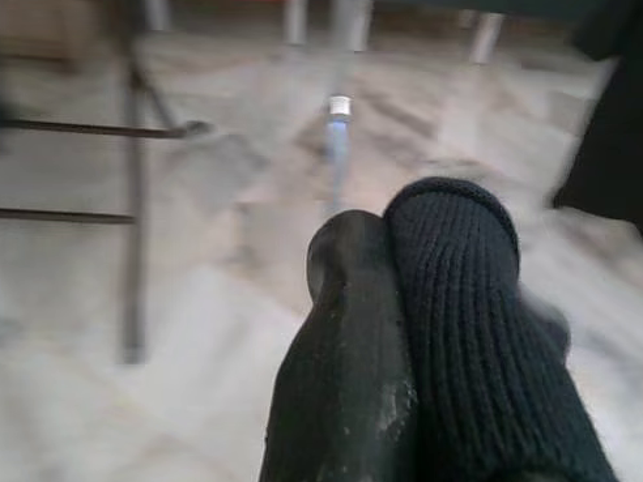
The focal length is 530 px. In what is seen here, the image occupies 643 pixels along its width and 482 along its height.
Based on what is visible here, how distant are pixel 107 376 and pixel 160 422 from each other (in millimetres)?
113

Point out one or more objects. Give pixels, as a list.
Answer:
- garment (485, 348)

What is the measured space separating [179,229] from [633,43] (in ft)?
2.872

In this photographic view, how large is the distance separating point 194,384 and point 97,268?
0.935 feet

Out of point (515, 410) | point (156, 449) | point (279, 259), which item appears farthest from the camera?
point (279, 259)

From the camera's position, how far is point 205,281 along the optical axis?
0.958 metres

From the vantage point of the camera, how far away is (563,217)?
3.826 ft

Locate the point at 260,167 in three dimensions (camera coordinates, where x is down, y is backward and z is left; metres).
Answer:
(-0.161, -1.169, 0.134)

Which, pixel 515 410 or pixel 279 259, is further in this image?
pixel 279 259

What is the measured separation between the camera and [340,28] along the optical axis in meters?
0.737

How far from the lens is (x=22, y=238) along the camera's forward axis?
97.6 centimetres

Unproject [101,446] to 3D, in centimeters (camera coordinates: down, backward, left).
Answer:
(29.7, -78.8, 31.8)

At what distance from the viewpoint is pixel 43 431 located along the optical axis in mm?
800

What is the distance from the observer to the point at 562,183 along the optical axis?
1083 millimetres

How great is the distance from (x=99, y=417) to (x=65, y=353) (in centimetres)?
12.3

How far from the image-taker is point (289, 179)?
1.153 m

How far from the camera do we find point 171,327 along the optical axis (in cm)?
89.7
